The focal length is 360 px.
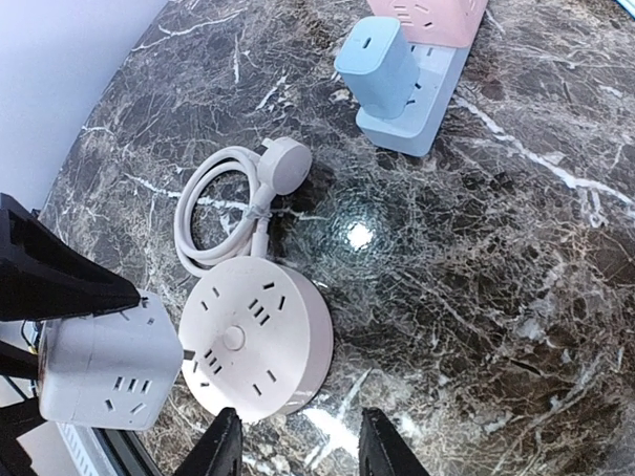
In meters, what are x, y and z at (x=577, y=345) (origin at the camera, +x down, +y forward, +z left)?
(0.052, 0.141, -0.130)

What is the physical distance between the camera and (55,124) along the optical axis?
50.2 cm

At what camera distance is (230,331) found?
0.201 metres

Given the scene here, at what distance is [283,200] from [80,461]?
0.361m

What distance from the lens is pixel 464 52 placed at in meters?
0.202

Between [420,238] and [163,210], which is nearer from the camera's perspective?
[420,238]

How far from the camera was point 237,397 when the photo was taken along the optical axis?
0.616 ft

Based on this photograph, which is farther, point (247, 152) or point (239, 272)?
point (247, 152)

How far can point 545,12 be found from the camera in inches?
7.62

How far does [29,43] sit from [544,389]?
2.507ft

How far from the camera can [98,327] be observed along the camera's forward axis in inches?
4.72

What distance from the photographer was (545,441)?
134 millimetres

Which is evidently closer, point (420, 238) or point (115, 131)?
point (420, 238)

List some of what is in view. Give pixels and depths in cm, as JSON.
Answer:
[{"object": "blue charger", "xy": [382, 60], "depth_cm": 16.0}]

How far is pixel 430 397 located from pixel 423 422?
14mm

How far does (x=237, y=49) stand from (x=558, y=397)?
402 millimetres

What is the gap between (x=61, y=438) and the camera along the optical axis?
31.0cm

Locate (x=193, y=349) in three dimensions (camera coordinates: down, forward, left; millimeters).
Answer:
(71, 213, 79)
